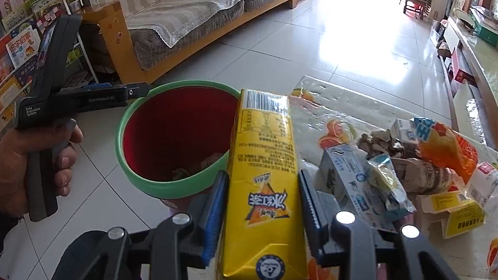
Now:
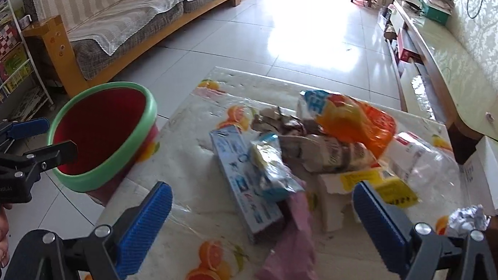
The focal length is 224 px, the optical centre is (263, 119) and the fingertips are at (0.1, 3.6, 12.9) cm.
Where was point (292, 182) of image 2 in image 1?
[409, 203]
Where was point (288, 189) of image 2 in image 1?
[408, 210]
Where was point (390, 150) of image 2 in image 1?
[473, 177]
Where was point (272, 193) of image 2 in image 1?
[397, 213]
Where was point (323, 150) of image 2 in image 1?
[422, 173]
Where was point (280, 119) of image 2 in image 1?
[389, 141]
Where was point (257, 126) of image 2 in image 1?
[365, 145]
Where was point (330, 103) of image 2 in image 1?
[434, 131]
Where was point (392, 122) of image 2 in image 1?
[475, 152]
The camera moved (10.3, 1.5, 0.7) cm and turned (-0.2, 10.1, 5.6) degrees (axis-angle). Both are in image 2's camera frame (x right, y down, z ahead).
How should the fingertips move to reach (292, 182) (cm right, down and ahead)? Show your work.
In image 1: (409, 203)
Lens distortion: too large to triangulate
Depth by eye ≈ 21.2 cm
Right of the camera ≈ 2.8 cm
Down from the camera ≈ 6.2 cm
From the fingertips = (right, down, depth) - fingertips = (2.8, 6.2, 21.2) - (0.1, 3.6, 12.9) = (2.7, 2.6, 8.3) cm
Is that point where the fingertips would close? no
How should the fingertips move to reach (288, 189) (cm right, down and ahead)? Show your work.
In image 1: (408, 210)
Lens distortion: too large to triangulate
Depth by eye ≈ 20.4 cm
Right of the camera ≈ 2.4 cm
Down from the camera ≈ 6.6 cm
From the fingertips = (right, down, depth) - fingertips = (2.4, 6.6, 20.4) - (0.1, 3.6, 12.9) = (2.3, 3.0, 7.5) cm
Is that point where the fingertips would close? no
